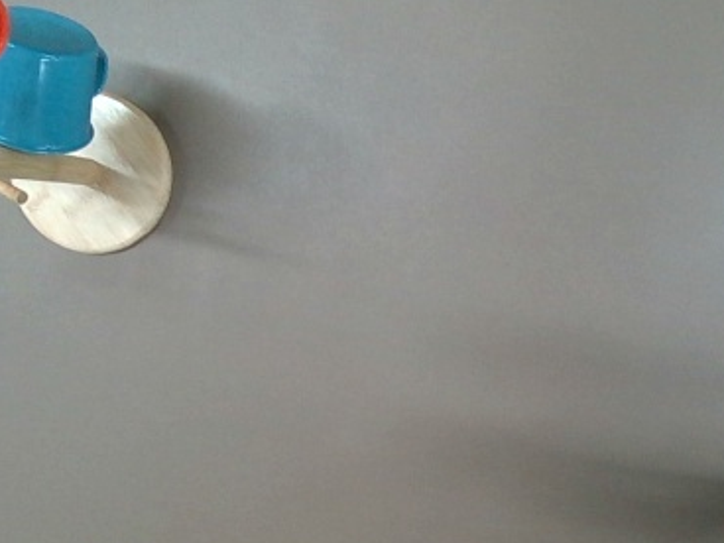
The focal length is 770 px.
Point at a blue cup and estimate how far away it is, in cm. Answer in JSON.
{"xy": [38, 87], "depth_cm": 47.0}
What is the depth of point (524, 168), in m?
0.621
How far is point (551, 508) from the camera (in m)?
0.658
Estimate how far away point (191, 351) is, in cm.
64.6
